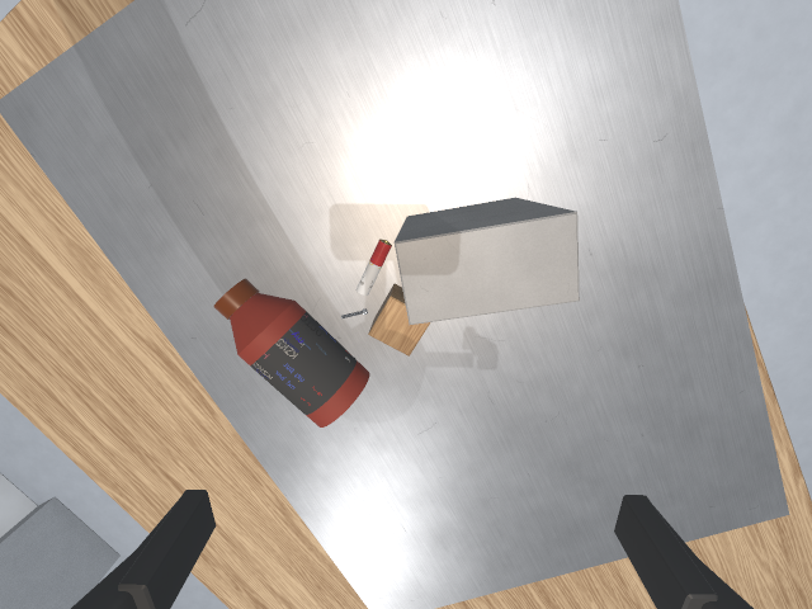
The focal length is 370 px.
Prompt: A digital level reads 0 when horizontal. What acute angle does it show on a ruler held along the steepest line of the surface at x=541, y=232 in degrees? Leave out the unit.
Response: 0

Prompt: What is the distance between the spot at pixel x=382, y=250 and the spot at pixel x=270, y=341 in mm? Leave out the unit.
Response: 101

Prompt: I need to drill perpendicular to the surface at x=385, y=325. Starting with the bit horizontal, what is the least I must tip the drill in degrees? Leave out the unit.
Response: 89

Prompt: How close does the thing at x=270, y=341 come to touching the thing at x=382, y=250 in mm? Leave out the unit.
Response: 38

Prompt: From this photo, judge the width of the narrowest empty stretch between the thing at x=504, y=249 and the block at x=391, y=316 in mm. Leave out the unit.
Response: 18

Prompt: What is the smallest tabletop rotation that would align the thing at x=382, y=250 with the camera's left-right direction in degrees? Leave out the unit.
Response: 64

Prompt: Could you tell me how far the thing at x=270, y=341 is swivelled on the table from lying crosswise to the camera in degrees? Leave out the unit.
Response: 48

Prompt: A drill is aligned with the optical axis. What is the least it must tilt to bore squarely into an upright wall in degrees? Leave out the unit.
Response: 71

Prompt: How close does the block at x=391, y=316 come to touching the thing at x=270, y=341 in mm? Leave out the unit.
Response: 27

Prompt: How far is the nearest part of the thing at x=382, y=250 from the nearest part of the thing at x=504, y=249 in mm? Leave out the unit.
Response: 14

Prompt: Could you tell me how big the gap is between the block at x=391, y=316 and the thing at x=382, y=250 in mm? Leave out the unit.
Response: 13

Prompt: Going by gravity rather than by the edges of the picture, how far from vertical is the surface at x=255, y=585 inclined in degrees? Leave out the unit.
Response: 90

